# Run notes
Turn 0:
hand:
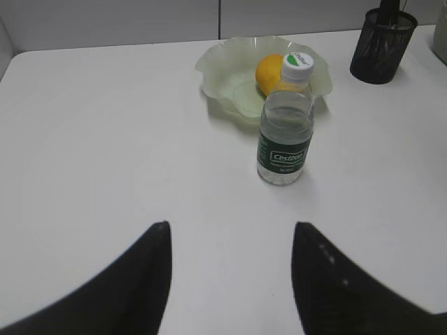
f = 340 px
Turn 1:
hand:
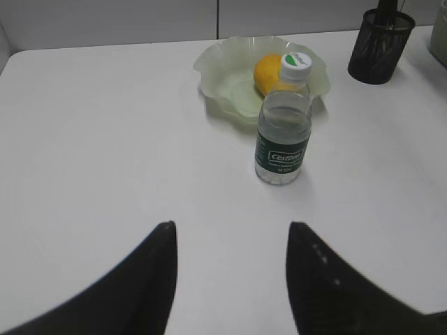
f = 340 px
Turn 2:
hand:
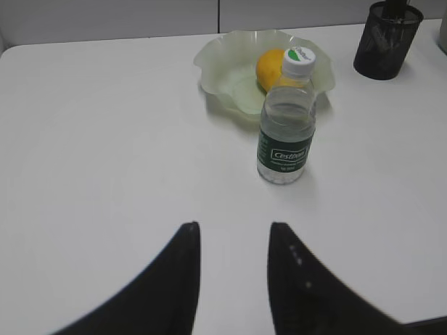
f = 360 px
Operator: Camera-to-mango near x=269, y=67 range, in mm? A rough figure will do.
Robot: I'd estimate 533 millimeters.
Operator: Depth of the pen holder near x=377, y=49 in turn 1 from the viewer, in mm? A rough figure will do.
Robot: 567 millimeters, roughly.
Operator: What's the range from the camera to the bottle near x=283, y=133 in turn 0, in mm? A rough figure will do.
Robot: I'd say 382 millimeters.
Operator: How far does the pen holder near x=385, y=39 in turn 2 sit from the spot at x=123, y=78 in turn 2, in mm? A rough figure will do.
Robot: Straight line: 425 millimeters.
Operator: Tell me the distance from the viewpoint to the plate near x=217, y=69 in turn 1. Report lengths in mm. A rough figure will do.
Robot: Its depth is about 578 millimeters.
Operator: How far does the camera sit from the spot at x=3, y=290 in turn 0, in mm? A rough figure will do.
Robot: It's about 349 millimeters away.
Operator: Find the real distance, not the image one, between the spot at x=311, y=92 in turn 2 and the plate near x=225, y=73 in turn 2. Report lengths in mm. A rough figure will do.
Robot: Close to 251 millimeters.
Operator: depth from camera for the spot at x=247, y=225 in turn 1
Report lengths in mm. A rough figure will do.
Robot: Approximately 405 millimeters.
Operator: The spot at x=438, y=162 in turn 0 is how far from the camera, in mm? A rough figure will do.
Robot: Somewhere near 478 millimeters.
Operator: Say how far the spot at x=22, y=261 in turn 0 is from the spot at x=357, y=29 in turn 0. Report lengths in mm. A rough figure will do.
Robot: Around 737 millimeters, point to point.
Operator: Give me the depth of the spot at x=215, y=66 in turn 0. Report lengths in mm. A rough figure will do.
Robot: It's roughly 570 millimeters from the lens.
